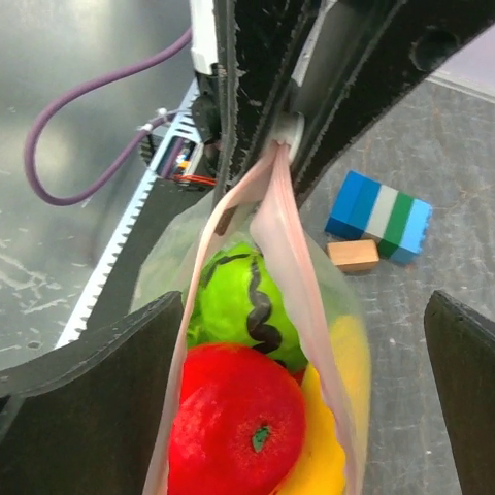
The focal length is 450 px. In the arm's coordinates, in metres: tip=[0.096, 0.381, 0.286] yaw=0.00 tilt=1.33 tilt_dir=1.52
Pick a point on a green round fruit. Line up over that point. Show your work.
Green round fruit: at (239, 315)
Going straight down, the gripper lands at: (277, 345)
Gap right in the image ≈ -0.019 m
Gap up in the image ≈ 0.016 m
Image right, in the arm's axes = (cos(yaw), sin(yaw)) = (cos(0.00), sin(0.00)) = (1.000, 0.000)
Image up, in the arm's axes = (-sin(yaw), cos(yaw)) = (0.000, 1.000)
Move = gap right × image right + gap up × image up = -0.019 × (1.000, 0.000) + 0.016 × (0.000, 1.000) = (-0.019, 0.016) m
Target = tip + move = (0.096, 0.381) + (-0.019, 0.016) = (0.077, 0.397) m
Length of the move = √((-0.019)² + 0.016²) = 0.025 m
Lined up to begin with (within 0.02 m)? 0.025 ≥ 0.02, so no
